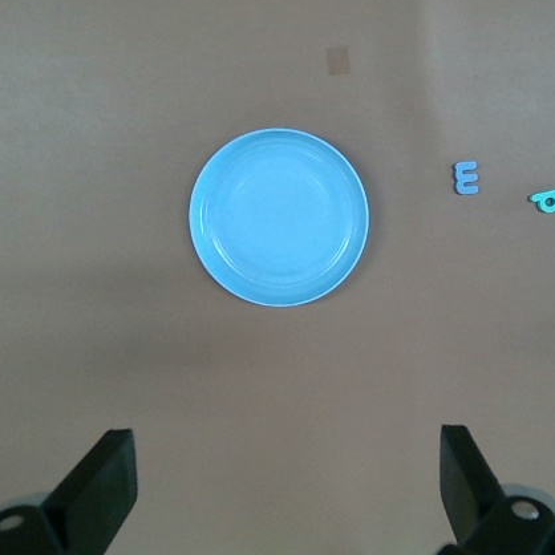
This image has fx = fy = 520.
The camera sees the blue plate at a depth of 0.587 meters.
The blue plate has a width of 0.199 meters.
